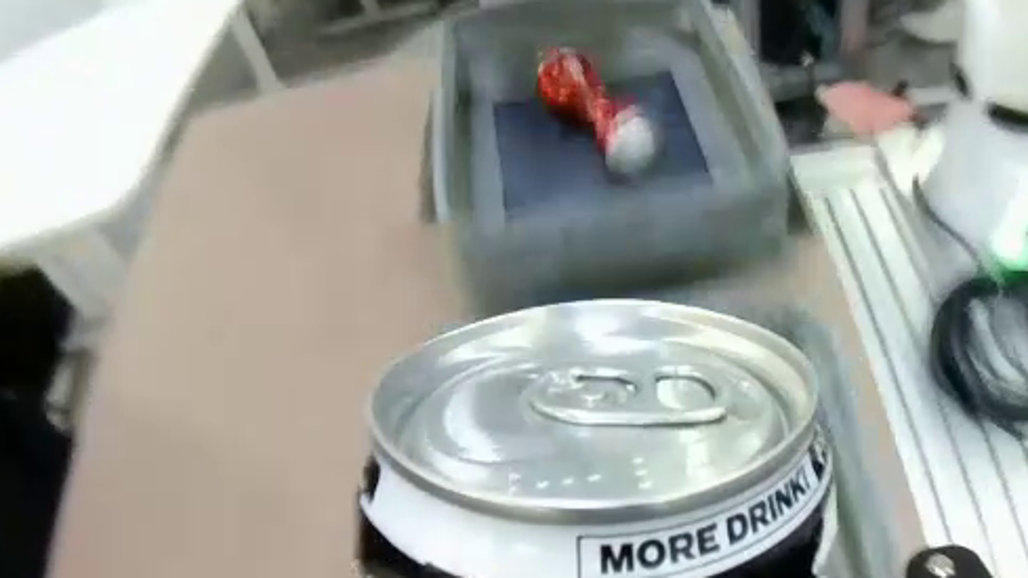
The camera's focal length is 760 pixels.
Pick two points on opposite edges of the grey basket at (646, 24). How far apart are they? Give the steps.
Actual span ≈ 23.2 cm
Edges: (432, 167), (771, 108)
Apparent span = √((771 − 432)² + (167 − 108)²) = 344 px
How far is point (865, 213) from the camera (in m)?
0.724
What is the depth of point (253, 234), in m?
0.622
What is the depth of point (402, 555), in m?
0.095
